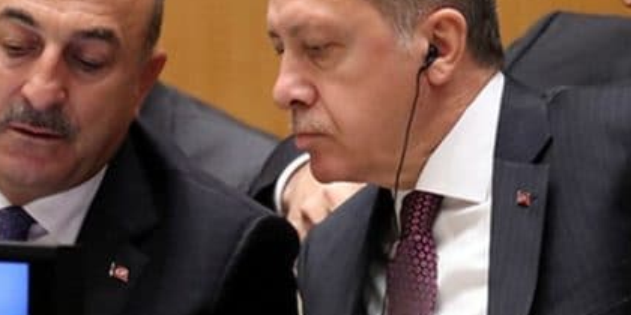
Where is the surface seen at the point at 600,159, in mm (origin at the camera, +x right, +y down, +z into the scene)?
(332, 3, 4997)

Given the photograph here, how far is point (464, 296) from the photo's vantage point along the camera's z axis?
5155 millimetres

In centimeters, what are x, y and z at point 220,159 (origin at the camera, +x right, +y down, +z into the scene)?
(-18, 0, 814)

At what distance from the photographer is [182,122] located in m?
8.28

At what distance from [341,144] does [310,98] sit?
7cm

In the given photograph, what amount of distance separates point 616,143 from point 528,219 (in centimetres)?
14

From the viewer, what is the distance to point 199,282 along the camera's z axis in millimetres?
5846

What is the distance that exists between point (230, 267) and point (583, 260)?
103 cm

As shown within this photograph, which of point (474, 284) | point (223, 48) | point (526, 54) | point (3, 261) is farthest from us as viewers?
point (223, 48)

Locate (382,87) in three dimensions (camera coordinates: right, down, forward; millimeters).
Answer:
(82, -86, 5247)

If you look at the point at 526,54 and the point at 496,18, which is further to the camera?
the point at 526,54

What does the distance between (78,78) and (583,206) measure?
1101mm

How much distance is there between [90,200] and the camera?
604cm

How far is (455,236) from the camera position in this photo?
5.22 m

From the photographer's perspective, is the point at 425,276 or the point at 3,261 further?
the point at 425,276

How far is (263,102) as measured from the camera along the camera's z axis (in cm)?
958

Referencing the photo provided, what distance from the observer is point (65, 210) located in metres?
6.03

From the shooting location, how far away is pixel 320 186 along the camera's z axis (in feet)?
23.7

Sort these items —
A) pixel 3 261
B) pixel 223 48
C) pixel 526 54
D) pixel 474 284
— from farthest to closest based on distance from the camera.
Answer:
1. pixel 223 48
2. pixel 526 54
3. pixel 474 284
4. pixel 3 261

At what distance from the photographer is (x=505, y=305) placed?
498 centimetres

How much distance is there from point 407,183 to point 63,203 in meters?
0.84

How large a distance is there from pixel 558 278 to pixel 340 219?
73 cm
